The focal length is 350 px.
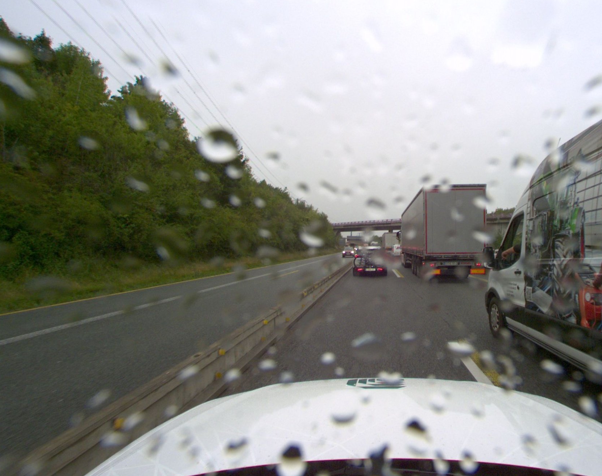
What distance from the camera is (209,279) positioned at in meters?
18.8

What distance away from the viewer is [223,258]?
98.0 feet

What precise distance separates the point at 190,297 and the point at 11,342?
530 centimetres

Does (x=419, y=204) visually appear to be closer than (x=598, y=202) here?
No

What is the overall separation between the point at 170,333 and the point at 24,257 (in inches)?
434

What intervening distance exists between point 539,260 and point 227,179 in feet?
136

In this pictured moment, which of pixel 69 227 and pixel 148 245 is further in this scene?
pixel 148 245

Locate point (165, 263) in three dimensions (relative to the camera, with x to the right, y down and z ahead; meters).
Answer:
(-7.83, 1.54, 23.37)

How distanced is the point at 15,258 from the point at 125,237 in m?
5.13

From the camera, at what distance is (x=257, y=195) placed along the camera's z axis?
49.9 meters

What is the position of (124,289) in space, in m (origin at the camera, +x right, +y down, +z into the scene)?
(-6.15, 1.86, 14.33)

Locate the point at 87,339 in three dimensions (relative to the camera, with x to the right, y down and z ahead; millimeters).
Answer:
(-3518, 1722, 6861)

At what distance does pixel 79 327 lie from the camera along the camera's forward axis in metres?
7.96

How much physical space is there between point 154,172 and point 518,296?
26.7m

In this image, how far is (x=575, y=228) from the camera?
9.56 feet

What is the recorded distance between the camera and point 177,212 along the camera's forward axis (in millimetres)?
25443

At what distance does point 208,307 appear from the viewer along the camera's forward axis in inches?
379

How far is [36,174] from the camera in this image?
18.4 metres

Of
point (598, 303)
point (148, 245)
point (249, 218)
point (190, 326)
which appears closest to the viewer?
point (598, 303)

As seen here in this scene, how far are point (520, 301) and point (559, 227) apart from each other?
140 cm

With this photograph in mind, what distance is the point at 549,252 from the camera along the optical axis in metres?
3.43

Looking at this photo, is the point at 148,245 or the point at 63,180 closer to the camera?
the point at 63,180

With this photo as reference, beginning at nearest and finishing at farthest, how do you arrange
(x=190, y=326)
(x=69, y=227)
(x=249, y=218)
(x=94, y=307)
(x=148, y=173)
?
1. (x=190, y=326)
2. (x=94, y=307)
3. (x=69, y=227)
4. (x=148, y=173)
5. (x=249, y=218)
